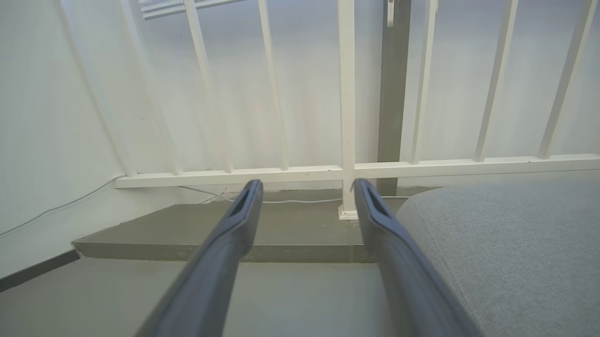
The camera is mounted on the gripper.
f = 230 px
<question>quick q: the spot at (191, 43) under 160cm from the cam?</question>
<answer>Yes</answer>
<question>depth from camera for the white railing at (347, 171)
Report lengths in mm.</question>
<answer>About 731mm</answer>
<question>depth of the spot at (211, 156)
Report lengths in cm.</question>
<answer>About 104.2cm</answer>
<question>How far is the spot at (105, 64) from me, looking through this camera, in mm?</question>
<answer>About 733mm</answer>
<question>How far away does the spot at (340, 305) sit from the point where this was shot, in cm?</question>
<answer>About 58.7cm</answer>
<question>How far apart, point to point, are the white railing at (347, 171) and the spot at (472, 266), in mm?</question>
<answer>About 474mm</answer>
